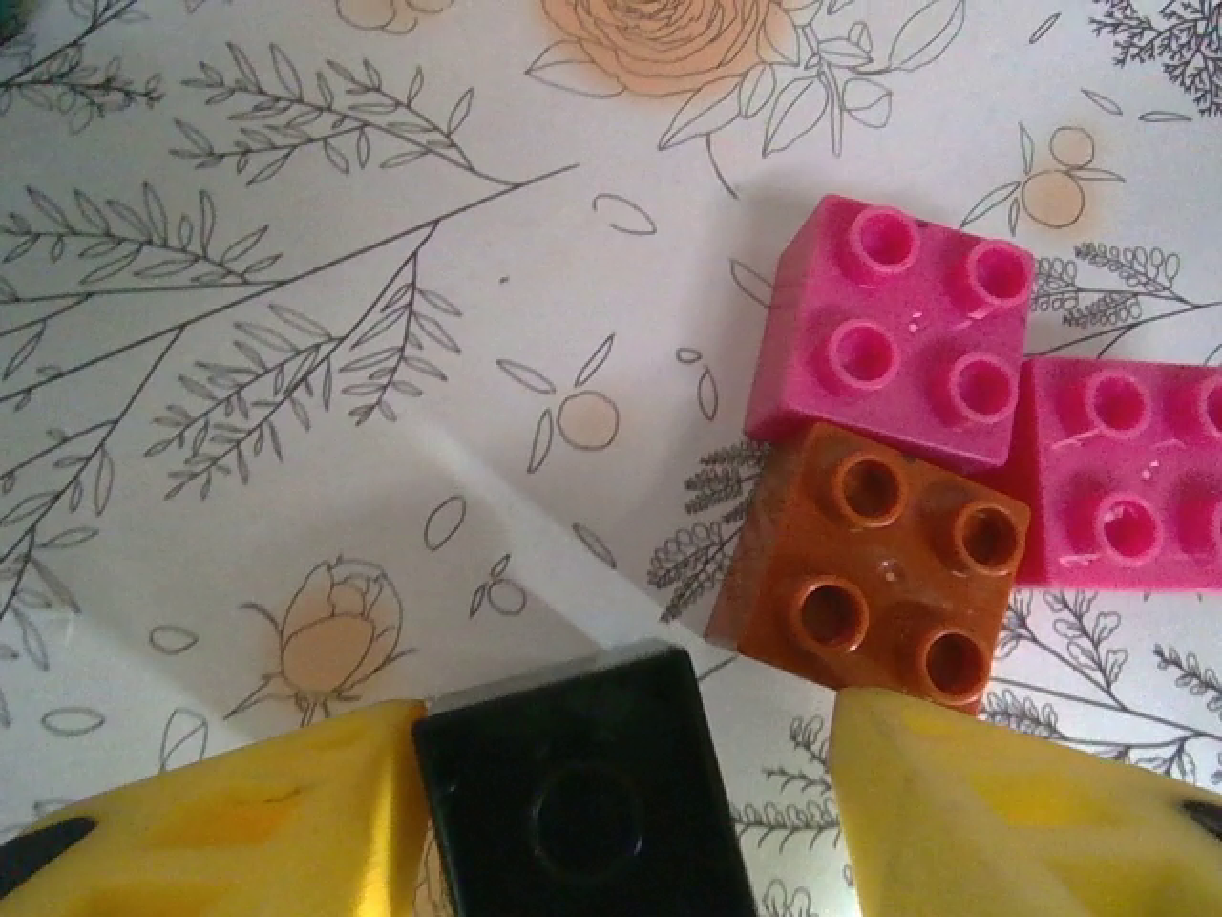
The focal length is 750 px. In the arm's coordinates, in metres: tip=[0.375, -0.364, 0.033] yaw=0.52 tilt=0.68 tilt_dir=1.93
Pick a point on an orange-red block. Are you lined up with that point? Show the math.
Orange-red block: pixel (879, 562)
Where the gripper would land, going straight down: (631, 732)
Error right in the image ≈ 0.030 m
Error up in the image ≈ 0.021 m
Image right, in the arm's axes = (cos(yaw), sin(yaw)) = (cos(0.52), sin(0.52)) = (0.868, 0.497)
Image up, in the arm's axes = (-sin(yaw), cos(yaw)) = (-0.497, 0.868)
Move = error right * image right + error up * image up = 0.030 * (0.868, 0.497) + 0.021 * (-0.497, 0.868) = (0.016, 0.033) m
Target = tip + move = (0.375, -0.364) + (0.016, 0.033) = (0.391, -0.331) m
Length of the move = sqrt(0.016^2 + 0.033^2) = 0.037 m
Lined up (within 0.02 m)? 0.037 >= 0.02, so no
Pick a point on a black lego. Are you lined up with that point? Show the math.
Black lego: pixel (575, 803)
Where the gripper would land, going straight down: (631, 732)
Error right in the image ≈ -0.008 m
Error up in the image ≈ -0.006 m
Image right, in the arm's axes = (cos(yaw), sin(yaw)) = (cos(0.52), sin(0.52)) = (0.868, 0.497)
Image up, in the arm's axes = (-sin(yaw), cos(yaw)) = (-0.497, 0.868)
Move = error right * image right + error up * image up = -0.008 * (0.868, 0.497) + (-0.006) * (-0.497, 0.868) = (-0.004, -0.009) m
Target = tip + move = (0.375, -0.364) + (-0.004, -0.009) = (0.371, -0.373) m
Length of the move = sqrt((-0.004)^2 + (-0.009)^2) = 0.010 m
Lined up (within 0.02 m)? 0.010 < 0.02, so yes
